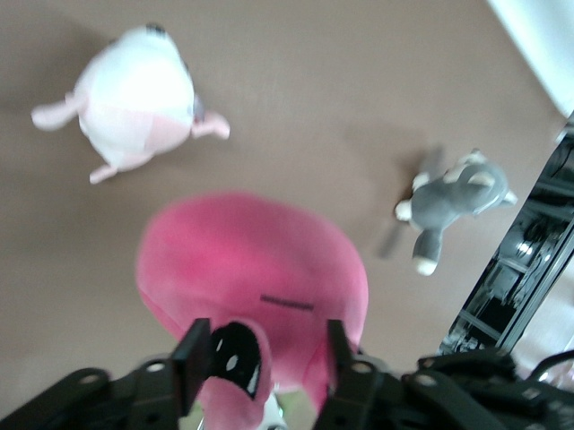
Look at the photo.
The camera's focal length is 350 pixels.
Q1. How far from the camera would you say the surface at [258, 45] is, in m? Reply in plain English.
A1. Close to 0.485 metres.

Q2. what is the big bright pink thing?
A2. a plush toy

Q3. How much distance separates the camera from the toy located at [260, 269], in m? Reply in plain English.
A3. 0.182 metres or so.

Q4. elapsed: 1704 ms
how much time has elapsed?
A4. 1704 ms have elapsed.

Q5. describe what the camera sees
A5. A black gripper is over a pink plush toy, with a white and pale pink plush and a grey and white plush lying on a brownish surface behind it.

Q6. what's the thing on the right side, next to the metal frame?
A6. a grey and white plush toy

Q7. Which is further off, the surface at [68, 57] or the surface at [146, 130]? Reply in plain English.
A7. Farther: the surface at [68, 57]

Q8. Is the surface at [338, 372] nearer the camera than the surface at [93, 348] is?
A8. yep

